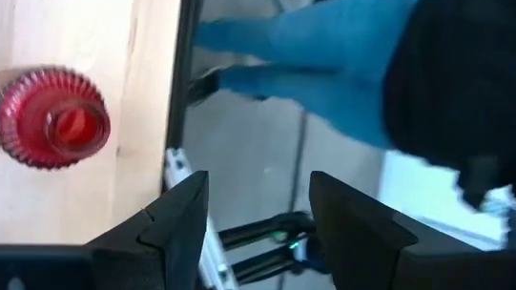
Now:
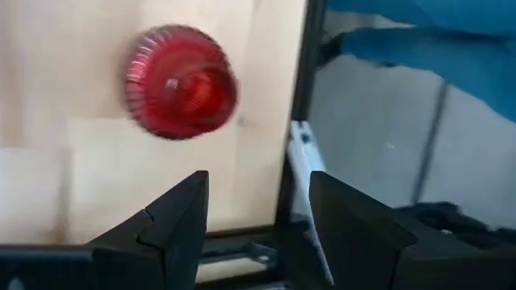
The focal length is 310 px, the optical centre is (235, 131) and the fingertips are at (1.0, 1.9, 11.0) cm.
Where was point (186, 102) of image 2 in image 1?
[62, 134]
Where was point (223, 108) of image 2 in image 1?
[98, 138]
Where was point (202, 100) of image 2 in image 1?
[78, 132]
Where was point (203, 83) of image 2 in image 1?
[79, 117]
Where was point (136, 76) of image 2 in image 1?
[8, 111]
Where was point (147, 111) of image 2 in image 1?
[20, 143]
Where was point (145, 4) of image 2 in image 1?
[16, 42]
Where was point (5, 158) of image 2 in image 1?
out of view
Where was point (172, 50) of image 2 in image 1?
[48, 89]
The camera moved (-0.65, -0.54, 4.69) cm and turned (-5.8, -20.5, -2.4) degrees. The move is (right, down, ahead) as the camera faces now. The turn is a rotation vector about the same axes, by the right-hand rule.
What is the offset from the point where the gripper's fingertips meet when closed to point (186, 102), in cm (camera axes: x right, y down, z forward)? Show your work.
Match in image 1: (62, 134)
Lens distortion: small
Corrected for the turn = (62, 134) rotated by (5.8, 20.5, 2.4) degrees = (188, 99)
Disparity in y = 99 - 102 = -3 px, too small to triangulate
Depth by eye: about 13.0 cm
Right of the camera = (x - centre x) * depth / focal length = (186 - 235) * 13.0 / 310 = -2.1 cm
Down from the camera = (y - centre y) * depth / focal length = (102 - 131) * 13.0 / 310 = -1.2 cm
From the fingertips = (right, down, depth) - fingertips = (-2.1, -1.2, 13.0) - (1.0, 1.9, 11.0) = (-3.1, -3.1, 2.0) cm
Between the fingers? no
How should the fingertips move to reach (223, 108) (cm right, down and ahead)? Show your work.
Match in image 1: (98, 138)
Lens distortion: small
Corrected for the turn = (98, 138) rotated by (5.8, 20.5, 2.4) degrees = (217, 104)
Disparity in x = 217 - 223 = -6 px, too small to triangulate
Depth by eye: about 13.9 cm
Right of the camera = (x - centre x) * depth / focal length = (223 - 235) * 13.9 / 310 = -0.5 cm
Down from the camera = (y - centre y) * depth / focal length = (108 - 131) * 13.9 / 310 = -1.0 cm
From the fingertips = (right, down, depth) - fingertips = (-0.5, -1.0, 13.9) - (1.0, 1.9, 11.0) = (-1.5, -2.9, 2.9) cm
Between the fingers? no
